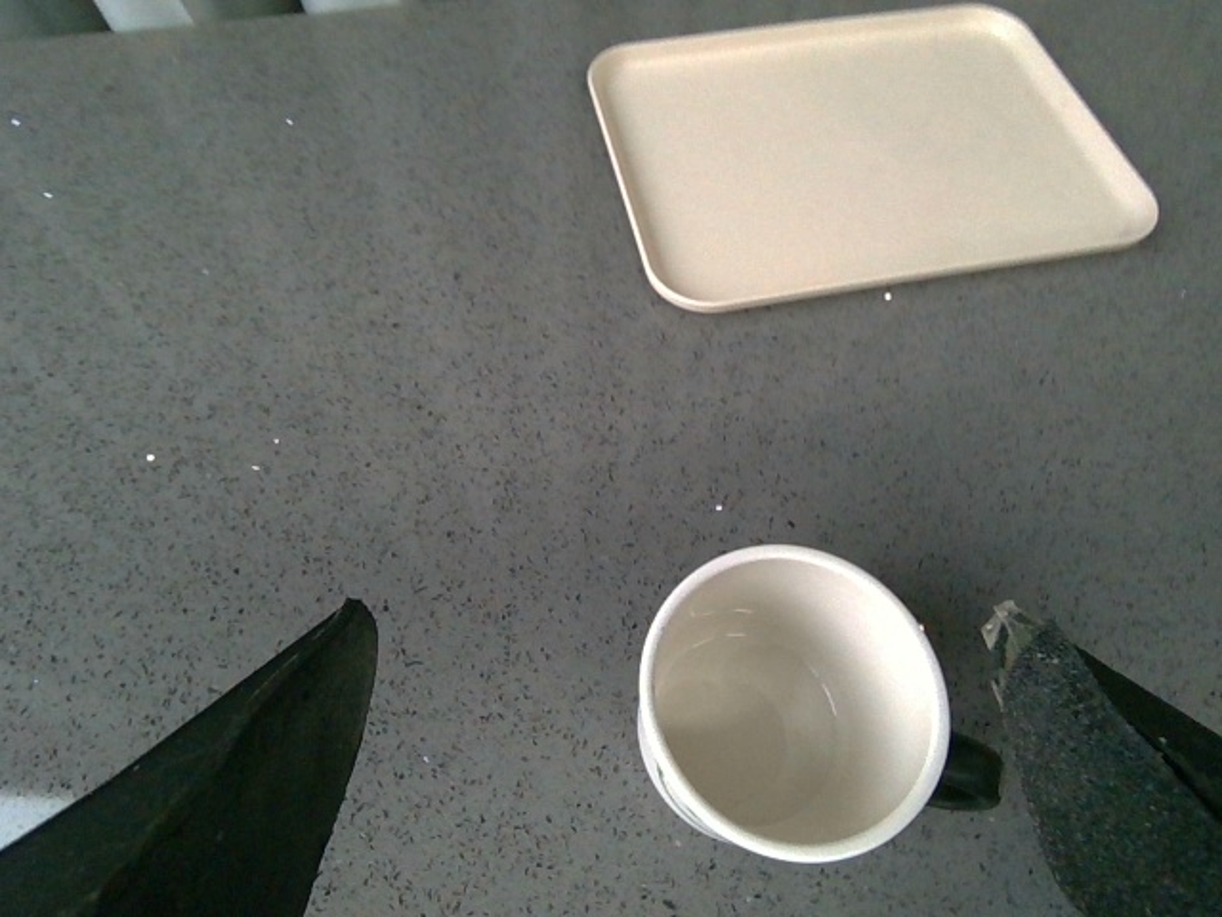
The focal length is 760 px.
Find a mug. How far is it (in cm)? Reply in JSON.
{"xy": [795, 734], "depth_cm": 30.2}
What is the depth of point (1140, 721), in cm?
7.8
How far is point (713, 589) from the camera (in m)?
0.254
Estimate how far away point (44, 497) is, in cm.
34.1
